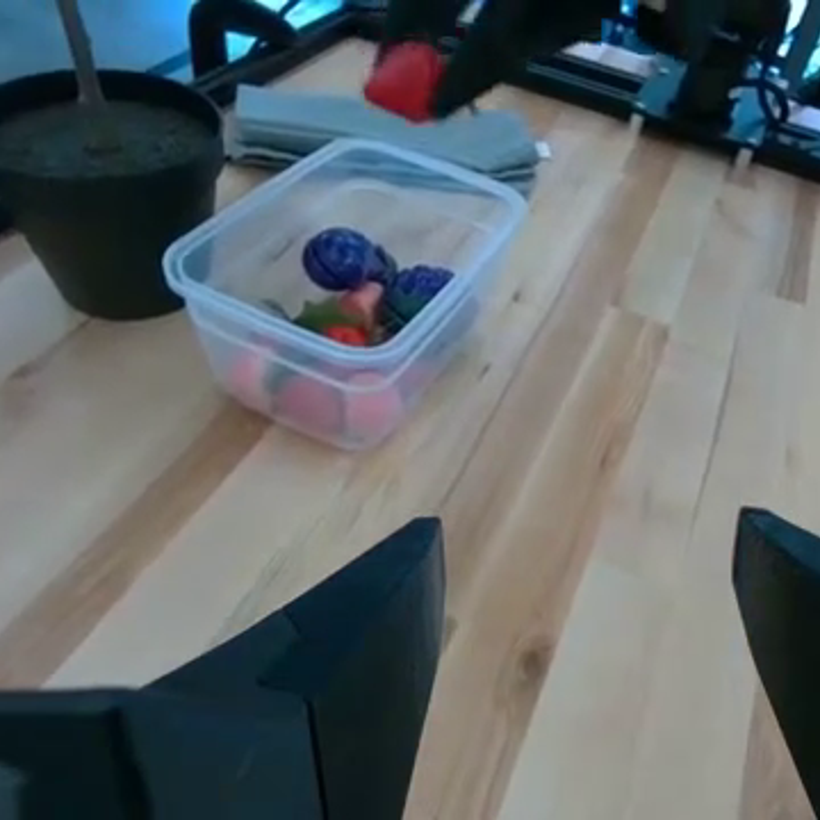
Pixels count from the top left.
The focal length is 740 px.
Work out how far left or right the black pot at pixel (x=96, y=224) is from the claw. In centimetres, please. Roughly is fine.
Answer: left: 22 cm
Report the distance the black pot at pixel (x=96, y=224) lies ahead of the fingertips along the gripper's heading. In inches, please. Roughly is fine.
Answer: approx. 11 in
